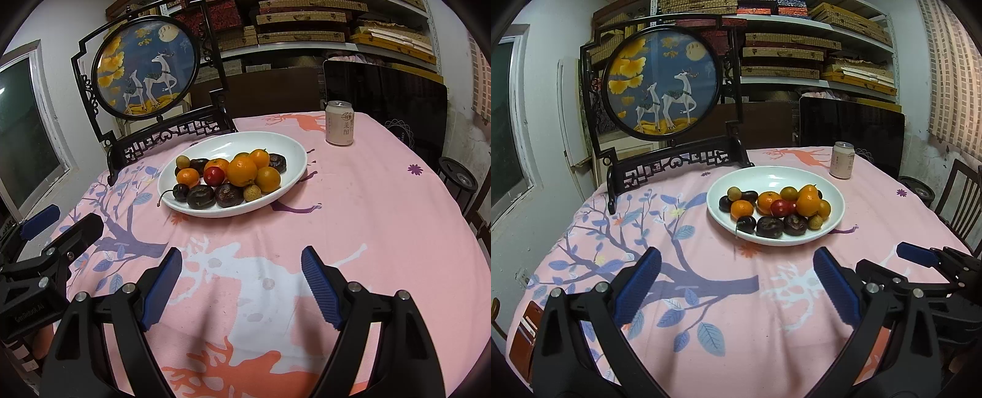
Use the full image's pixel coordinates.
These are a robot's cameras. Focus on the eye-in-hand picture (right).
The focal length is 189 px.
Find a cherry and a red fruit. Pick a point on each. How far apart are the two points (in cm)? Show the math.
Cherry: pixel (746, 224), depth ≈ 27.7 cm
Red fruit: pixel (780, 207), depth ≈ 28.3 cm
Gap in the image plane ≈ 5.7 cm
Depth gap = 28.3 − 27.7 = 0.6 cm
Total distance = √(gap in the image plane² + depth gap²) = √(5.7² + 0.6²) = 5.7 cm
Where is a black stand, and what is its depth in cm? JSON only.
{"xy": [662, 83], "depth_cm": 36.9}
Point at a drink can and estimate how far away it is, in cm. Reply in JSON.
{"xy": [842, 160], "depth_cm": 42.7}
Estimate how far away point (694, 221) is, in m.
0.32
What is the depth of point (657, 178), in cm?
49.3
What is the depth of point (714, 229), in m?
0.31
